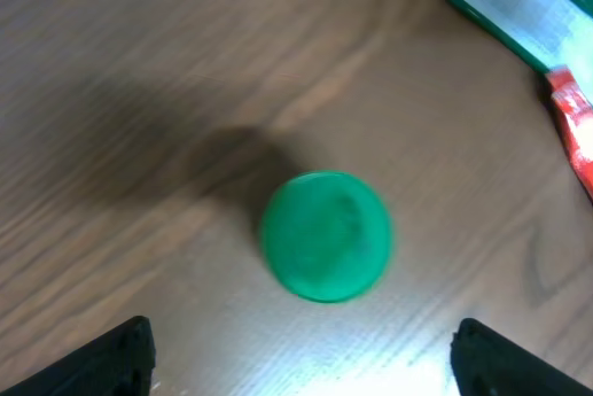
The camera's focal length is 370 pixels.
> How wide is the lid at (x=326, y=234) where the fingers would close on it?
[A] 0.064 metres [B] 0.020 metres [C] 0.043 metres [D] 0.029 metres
[A]
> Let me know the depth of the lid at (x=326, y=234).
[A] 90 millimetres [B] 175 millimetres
[B]
